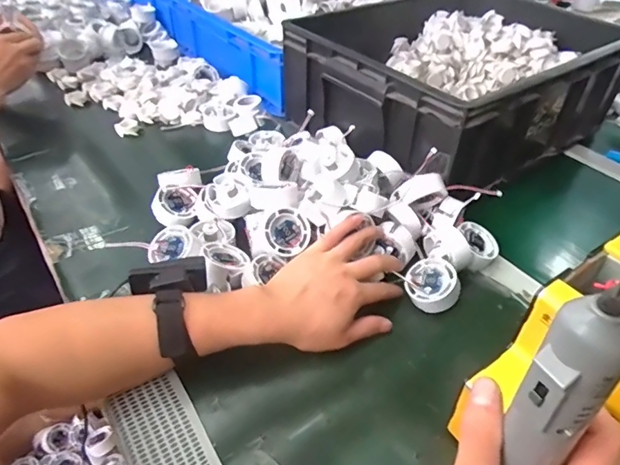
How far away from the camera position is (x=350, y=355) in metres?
0.465

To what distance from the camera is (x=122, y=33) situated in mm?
1050

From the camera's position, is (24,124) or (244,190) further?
(24,124)

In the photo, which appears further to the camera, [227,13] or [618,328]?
[227,13]

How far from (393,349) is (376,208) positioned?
6.04 inches

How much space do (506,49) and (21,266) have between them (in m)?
0.944

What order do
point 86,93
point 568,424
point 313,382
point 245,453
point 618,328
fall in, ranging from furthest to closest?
1. point 86,93
2. point 313,382
3. point 245,453
4. point 568,424
5. point 618,328

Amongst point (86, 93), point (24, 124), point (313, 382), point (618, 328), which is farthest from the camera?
point (86, 93)

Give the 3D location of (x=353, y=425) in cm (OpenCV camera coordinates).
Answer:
(3.8, 16.9, 40.8)

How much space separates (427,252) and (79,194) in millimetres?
477

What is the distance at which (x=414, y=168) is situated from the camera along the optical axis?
58.6 centimetres

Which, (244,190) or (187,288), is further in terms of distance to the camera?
(244,190)

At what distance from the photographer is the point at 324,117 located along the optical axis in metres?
0.713

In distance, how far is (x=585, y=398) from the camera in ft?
0.639

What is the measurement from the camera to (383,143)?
24.30 inches

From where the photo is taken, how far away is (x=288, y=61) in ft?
2.407

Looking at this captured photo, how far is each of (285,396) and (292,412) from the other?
16 millimetres

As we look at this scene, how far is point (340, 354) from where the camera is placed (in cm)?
46.3

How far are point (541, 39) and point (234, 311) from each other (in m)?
0.703

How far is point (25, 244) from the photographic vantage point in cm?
88.2

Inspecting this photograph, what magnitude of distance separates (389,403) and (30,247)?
0.756 m

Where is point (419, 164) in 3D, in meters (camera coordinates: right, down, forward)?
(0.137, -0.085, 0.581)

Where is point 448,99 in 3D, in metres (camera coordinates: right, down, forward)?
(0.154, -0.147, 0.516)
